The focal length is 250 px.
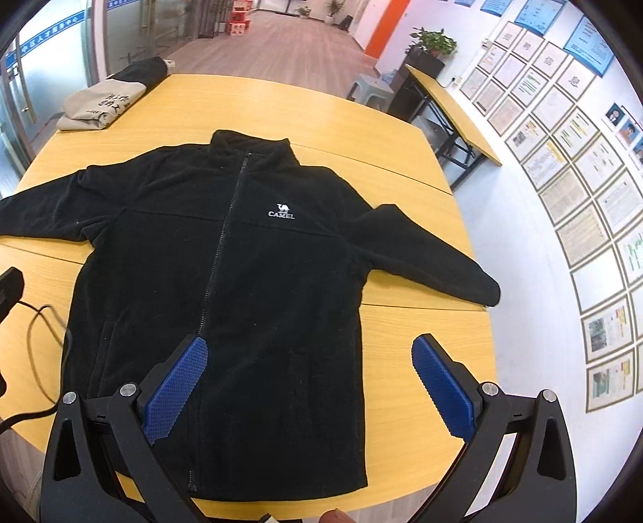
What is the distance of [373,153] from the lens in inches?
23.56

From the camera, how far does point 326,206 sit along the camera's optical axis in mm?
450

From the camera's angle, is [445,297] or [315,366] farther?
[445,297]

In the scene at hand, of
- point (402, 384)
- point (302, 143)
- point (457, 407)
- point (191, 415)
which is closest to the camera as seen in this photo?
point (457, 407)

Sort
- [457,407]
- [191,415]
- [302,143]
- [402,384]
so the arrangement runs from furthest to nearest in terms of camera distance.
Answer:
[302,143] > [402,384] > [191,415] > [457,407]

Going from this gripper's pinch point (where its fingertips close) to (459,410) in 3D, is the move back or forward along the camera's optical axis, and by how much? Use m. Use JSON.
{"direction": "back", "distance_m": 0.066}

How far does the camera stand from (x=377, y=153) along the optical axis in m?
0.602

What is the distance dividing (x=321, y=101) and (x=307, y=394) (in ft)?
2.621

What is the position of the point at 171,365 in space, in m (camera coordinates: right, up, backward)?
(-0.056, -0.039, -0.080)

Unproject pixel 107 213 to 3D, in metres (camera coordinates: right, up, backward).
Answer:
(-0.384, 0.100, -0.333)

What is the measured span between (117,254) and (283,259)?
28.8 centimetres

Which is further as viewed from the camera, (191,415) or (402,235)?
(402,235)

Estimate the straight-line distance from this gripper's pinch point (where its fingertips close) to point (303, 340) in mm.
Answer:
224

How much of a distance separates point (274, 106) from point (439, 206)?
21.26 inches

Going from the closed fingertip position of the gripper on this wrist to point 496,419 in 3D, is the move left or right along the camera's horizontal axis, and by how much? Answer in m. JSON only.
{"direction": "right", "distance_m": 0.056}

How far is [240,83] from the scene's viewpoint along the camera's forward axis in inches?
24.63

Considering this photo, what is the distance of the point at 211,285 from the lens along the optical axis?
34.0 cm

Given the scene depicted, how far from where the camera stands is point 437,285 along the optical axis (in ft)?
1.478

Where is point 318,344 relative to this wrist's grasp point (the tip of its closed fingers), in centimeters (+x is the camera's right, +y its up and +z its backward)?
(0.8, -7.7, -21.5)

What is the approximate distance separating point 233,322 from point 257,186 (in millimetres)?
251

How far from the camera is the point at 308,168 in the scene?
0.481 meters

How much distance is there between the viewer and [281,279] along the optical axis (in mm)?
371

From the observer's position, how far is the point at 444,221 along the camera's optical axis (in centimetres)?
55.9

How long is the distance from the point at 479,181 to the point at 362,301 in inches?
65.50

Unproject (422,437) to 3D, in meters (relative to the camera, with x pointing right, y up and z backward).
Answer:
(0.192, -0.297, -0.318)

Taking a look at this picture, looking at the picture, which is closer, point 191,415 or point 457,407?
point 457,407

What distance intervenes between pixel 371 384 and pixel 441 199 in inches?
20.55
